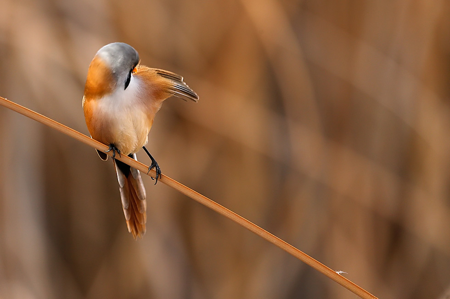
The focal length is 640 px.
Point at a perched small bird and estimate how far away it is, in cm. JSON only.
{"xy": [128, 117], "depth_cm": 45.2}
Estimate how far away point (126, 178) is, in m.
0.56
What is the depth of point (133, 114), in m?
0.45
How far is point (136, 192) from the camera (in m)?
0.55
